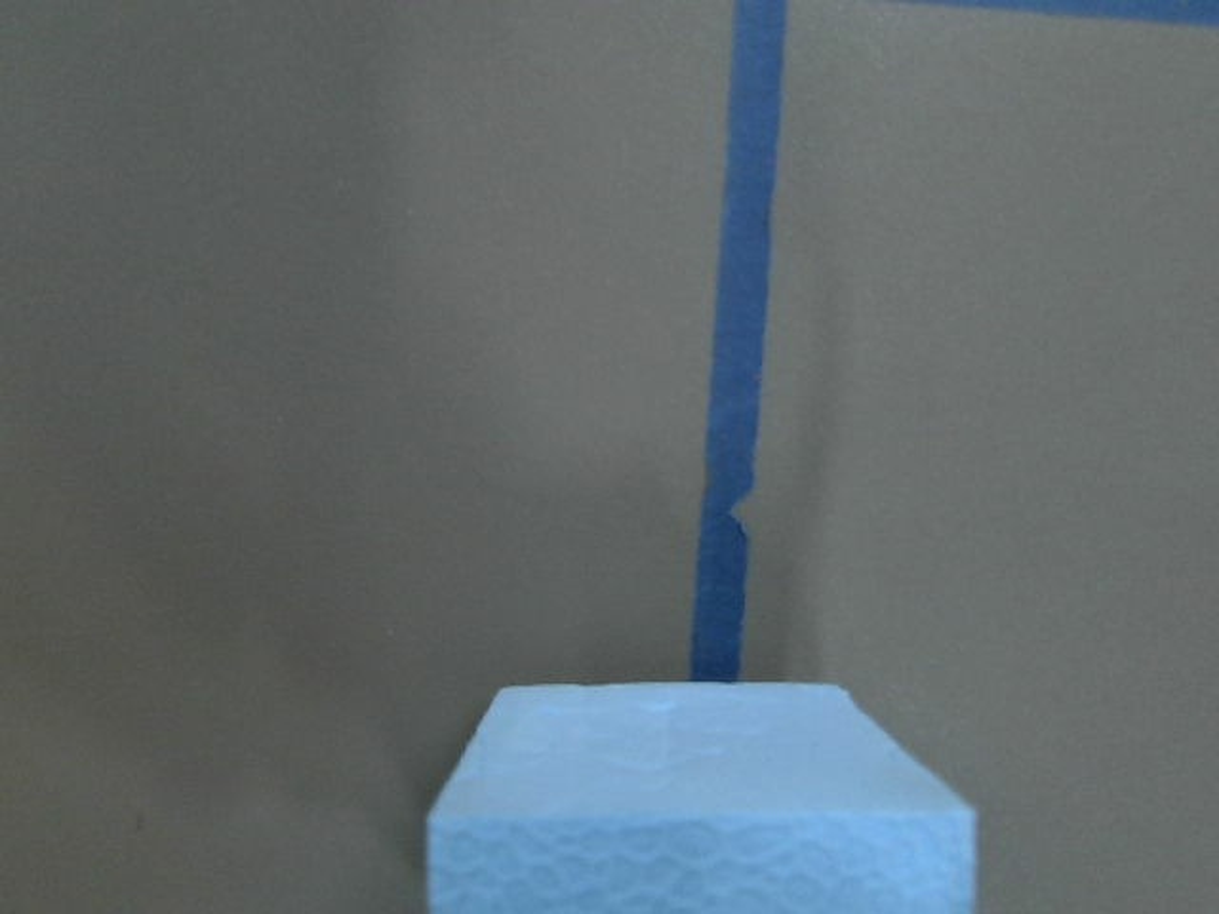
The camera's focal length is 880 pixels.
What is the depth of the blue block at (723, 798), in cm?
10.5
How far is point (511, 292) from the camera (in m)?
0.170
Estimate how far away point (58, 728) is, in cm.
17.2
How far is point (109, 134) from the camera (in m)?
0.167
